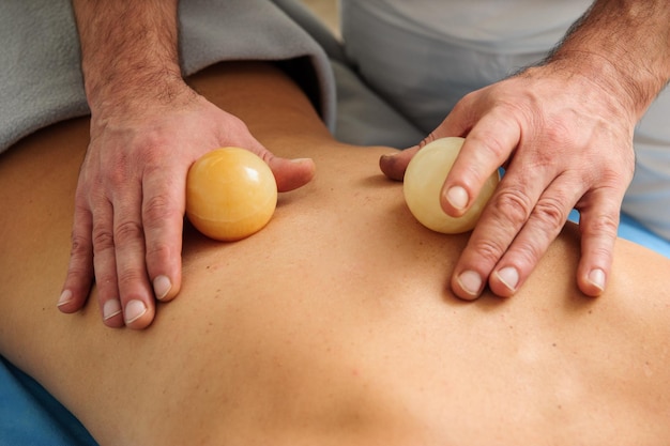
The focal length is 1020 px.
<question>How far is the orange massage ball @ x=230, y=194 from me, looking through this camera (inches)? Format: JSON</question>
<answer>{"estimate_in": 25.6}</answer>
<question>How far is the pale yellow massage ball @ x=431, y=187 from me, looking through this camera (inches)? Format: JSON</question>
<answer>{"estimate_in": 25.1}</answer>
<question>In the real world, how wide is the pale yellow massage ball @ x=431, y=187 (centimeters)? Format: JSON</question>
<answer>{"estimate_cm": 6.1}</answer>
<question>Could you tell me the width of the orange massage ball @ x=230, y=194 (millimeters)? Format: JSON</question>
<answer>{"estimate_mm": 60}</answer>
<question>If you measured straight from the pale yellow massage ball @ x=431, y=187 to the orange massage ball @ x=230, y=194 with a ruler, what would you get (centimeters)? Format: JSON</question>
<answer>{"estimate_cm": 12.8}</answer>
